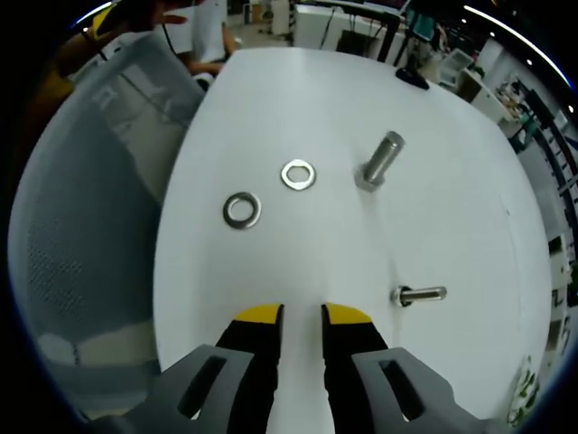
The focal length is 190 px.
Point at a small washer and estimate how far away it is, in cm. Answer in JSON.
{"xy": [298, 185], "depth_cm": 18.3}
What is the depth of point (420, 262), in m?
0.163
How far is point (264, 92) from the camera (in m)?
0.246
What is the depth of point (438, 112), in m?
0.294
